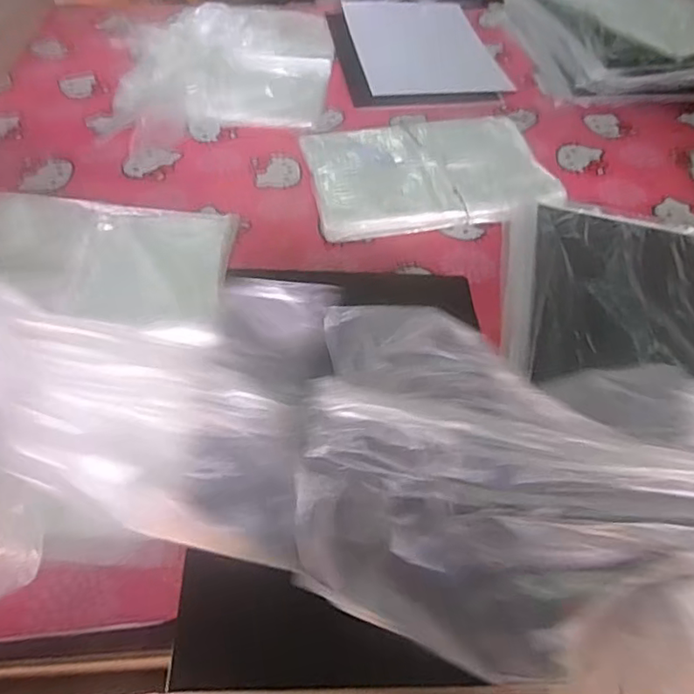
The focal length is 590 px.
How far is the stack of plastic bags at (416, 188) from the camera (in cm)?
81.6
